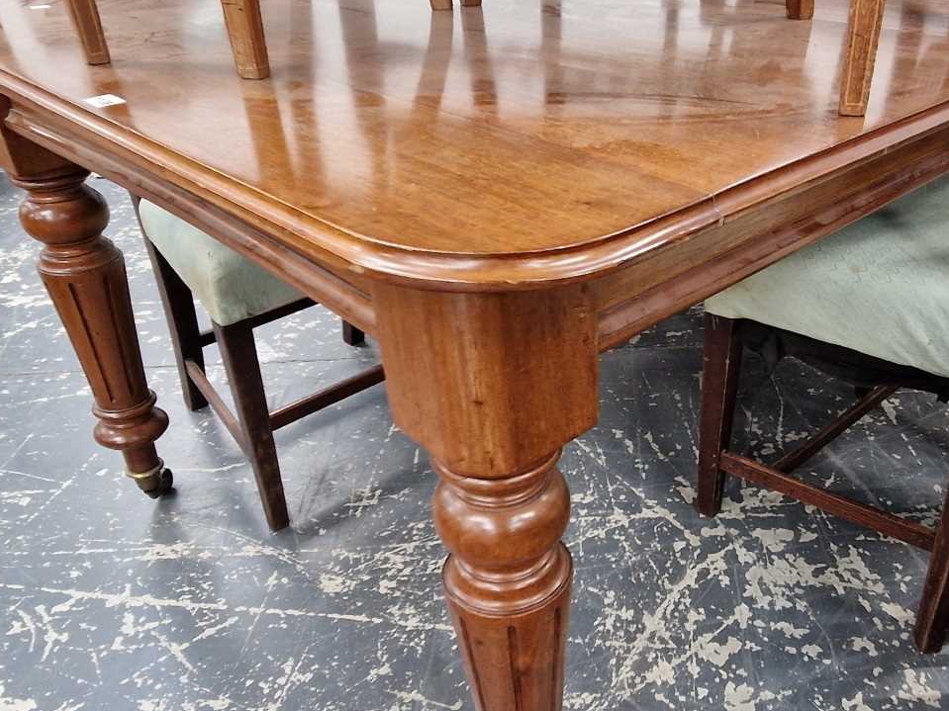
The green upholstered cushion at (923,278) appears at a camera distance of 1.4 metres.
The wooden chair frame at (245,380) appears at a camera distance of 1.6 metres.
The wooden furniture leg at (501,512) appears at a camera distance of 1.0 metres.
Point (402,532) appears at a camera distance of 1.8 metres.
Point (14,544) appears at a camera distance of 1.7 metres.
